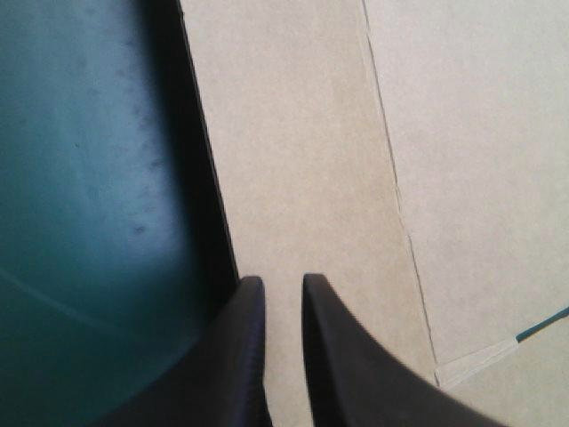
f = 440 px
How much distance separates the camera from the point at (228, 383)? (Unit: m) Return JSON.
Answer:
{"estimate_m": 0.069}
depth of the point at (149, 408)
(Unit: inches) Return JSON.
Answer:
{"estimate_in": 2.4}
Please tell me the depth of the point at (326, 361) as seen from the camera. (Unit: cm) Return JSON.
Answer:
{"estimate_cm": 7.9}
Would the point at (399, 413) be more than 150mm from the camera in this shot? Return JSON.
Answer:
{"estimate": false}
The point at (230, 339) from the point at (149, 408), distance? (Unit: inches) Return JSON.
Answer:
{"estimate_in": 0.9}
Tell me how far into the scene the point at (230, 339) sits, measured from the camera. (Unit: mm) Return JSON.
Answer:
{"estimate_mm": 84}
